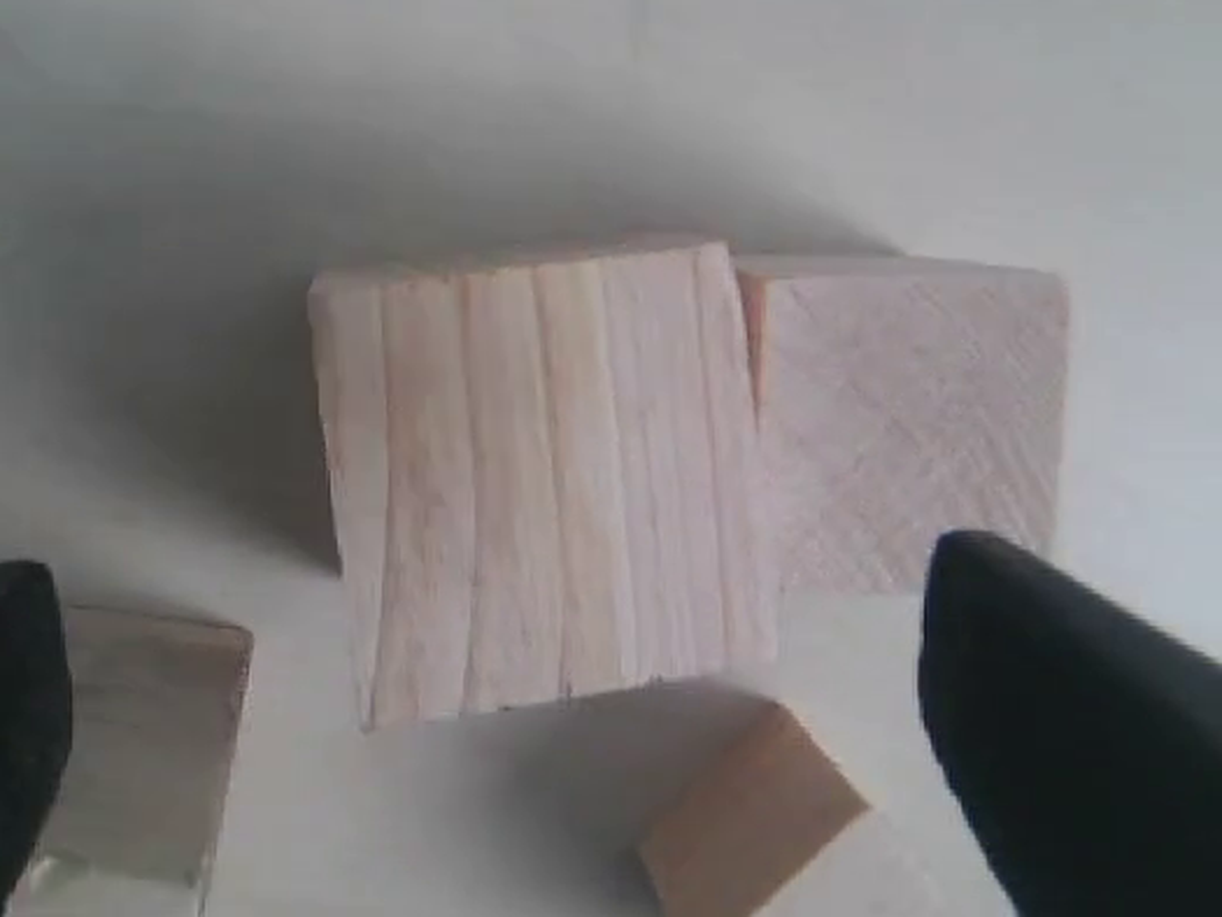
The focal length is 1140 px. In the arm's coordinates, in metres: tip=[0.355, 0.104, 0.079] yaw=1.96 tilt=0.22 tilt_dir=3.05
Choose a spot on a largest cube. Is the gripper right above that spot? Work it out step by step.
Largest cube: pixel (536, 417)
Spot straight below the gripper: (453, 516)
Offset right in the image ≈ 0.011 m
Offset up in the image ≈ 0.014 m
Image right, in the arm's axes = (cos(yaw), sin(yaw)) = (cos(1.96), sin(1.96)) = (-0.379, 0.925)
Image up, in the arm's axes = (-sin(yaw), cos(yaw)) = (-0.925, -0.379)
Move = offset right * image right + offset up * image up = 0.011 * (-0.379, 0.925) + 0.014 * (-0.925, -0.379) = (-0.017, 0.005) m
Target = tip + move = (0.355, 0.104) + (-0.017, 0.005) = (0.338, 0.109) m
Distance to move = sqrt((-0.017)^2 + 0.005^2) = 0.018 m
Lined up (within 0.02 m)? 0.018 < 0.02, so yes
